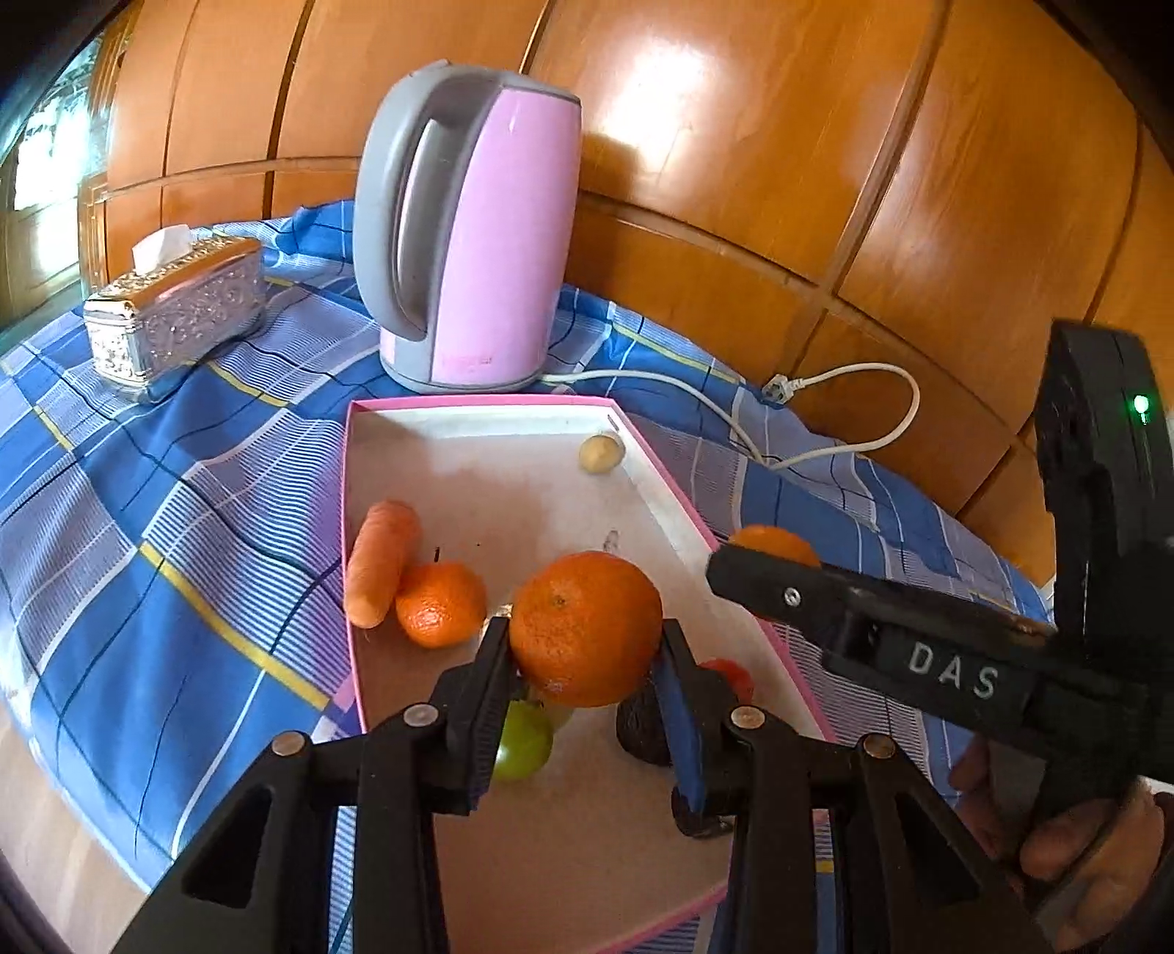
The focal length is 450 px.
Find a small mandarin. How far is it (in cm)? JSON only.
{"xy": [441, 604], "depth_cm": 16.6}
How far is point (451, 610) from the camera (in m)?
0.168
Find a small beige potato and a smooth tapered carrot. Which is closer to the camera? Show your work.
Small beige potato: pixel (602, 453), depth ~ 29.1 cm
Smooth tapered carrot: pixel (382, 562), depth ~ 16.6 cm
Compare the depths: 16.6 < 29.1
Answer: smooth tapered carrot
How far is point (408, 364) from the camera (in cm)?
29.7
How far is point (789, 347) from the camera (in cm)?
44.9
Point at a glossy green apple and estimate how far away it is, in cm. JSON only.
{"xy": [522, 742], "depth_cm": 14.1}
